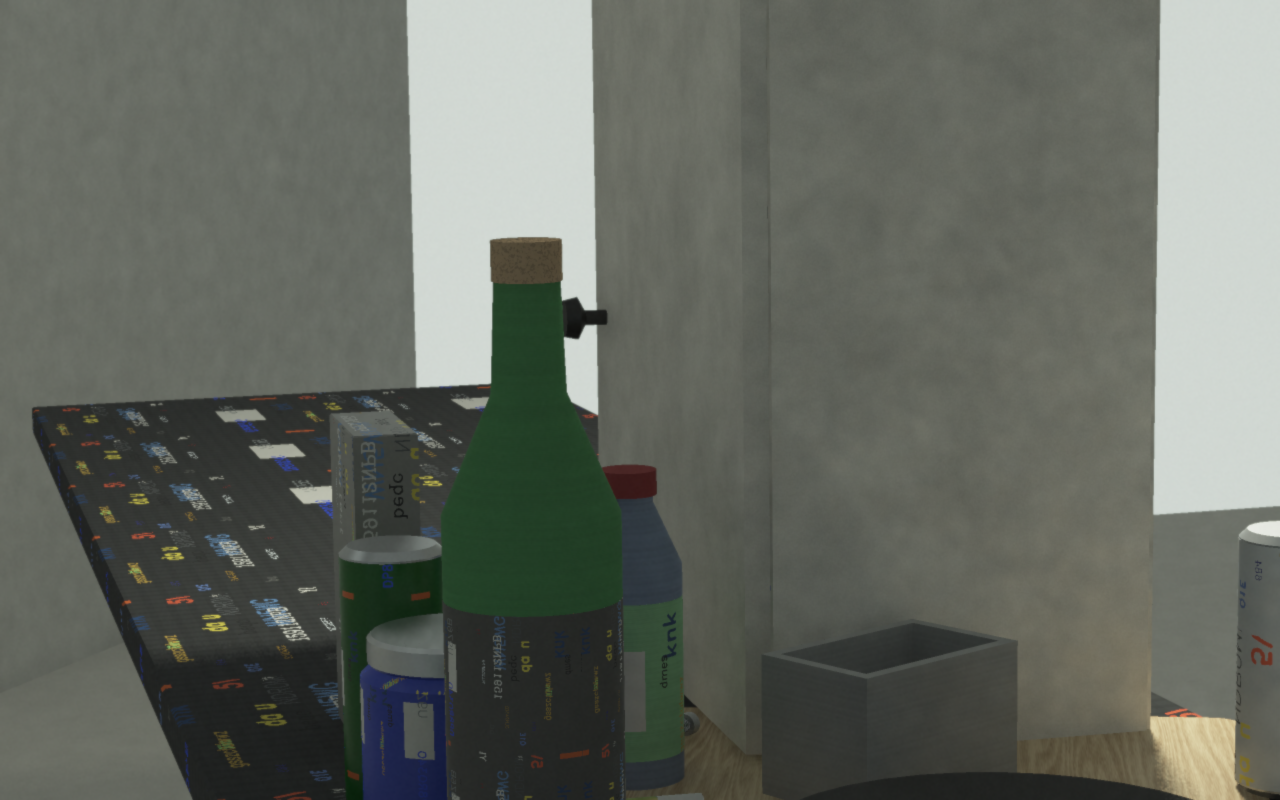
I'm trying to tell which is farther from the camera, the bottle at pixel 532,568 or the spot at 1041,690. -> The spot at 1041,690
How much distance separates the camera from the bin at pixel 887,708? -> 1.3 m
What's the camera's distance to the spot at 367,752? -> 1.2 m
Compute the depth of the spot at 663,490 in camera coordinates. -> 1.6 m
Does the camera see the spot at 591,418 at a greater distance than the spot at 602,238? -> Yes
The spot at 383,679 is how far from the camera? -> 1.2 m
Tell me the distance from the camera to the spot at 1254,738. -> 1.3 m
